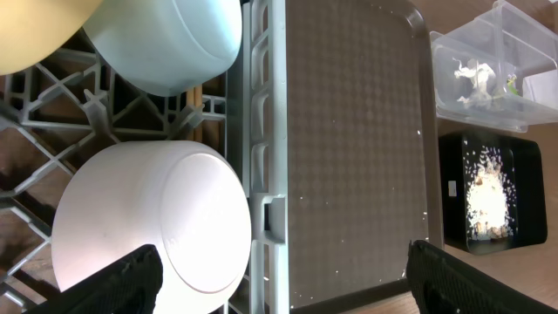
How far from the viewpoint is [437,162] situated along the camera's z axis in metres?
0.42

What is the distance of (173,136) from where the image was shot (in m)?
0.23

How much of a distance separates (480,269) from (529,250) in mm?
188

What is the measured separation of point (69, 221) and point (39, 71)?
0.451ft

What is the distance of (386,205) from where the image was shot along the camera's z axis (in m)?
0.37

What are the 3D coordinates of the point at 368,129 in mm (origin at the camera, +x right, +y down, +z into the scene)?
(113, -36, 368)

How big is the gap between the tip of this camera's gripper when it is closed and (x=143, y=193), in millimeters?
77

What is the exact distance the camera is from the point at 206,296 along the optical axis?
14.7cm

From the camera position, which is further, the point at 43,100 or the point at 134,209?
the point at 43,100

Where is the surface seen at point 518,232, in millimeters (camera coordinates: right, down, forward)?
(455, 144, 537)

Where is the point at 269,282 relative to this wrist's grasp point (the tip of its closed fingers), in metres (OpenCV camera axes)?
(-0.007, 0.051, 0.096)

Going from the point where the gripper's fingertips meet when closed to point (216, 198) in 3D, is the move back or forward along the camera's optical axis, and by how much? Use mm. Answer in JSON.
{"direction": "forward", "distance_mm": 71}

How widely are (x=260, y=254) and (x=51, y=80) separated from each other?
197mm

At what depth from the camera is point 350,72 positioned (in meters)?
0.36

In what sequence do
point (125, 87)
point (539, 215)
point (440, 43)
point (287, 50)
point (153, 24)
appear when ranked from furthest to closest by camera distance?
point (539, 215), point (440, 43), point (287, 50), point (125, 87), point (153, 24)

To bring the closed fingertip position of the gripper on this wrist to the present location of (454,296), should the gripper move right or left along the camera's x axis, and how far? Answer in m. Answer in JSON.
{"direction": "right", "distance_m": 0.045}

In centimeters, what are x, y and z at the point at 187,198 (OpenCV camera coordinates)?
(-4.8, 2.1, 14.7)

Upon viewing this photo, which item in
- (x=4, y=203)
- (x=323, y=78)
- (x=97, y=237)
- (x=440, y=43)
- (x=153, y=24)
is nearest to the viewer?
(x=97, y=237)

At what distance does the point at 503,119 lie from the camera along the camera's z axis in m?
0.51

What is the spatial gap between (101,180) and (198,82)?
3.59 inches

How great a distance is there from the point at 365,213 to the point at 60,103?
324 millimetres

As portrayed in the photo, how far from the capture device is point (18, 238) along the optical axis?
7.71 inches

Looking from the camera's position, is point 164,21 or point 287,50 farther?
point 287,50

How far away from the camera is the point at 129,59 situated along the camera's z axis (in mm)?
161

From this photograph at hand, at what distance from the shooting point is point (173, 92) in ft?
0.66

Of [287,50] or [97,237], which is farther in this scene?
[287,50]

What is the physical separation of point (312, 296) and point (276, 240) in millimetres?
153
